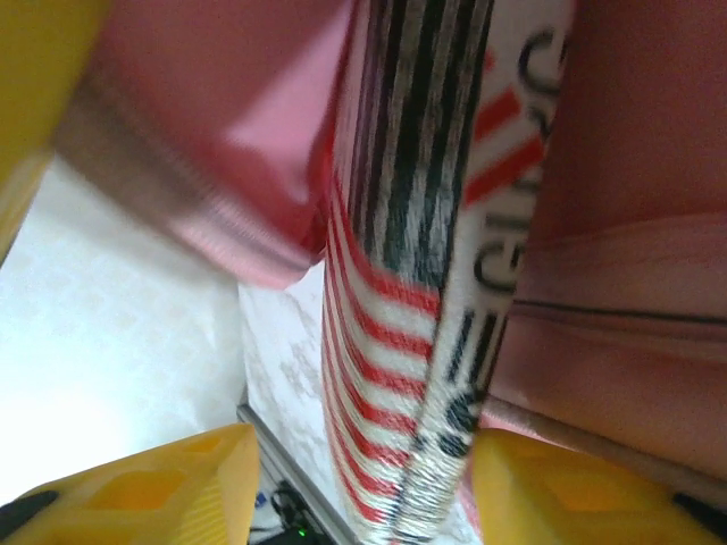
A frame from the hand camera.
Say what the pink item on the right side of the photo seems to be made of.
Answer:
It seems to be made of fabric or a soft leather-like material.
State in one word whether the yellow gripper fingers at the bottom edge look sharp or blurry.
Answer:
Blurry
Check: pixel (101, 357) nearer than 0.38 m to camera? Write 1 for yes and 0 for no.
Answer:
0
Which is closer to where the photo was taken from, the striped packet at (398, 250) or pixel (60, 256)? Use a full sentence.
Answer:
Of the striped packet at (398, 250) and pixel (60, 256), the shallower in depth is the striped packet at (398, 250).
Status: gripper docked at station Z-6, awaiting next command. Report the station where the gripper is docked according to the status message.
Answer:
Station Z-6
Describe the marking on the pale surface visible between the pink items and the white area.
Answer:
Grey marble-like veining
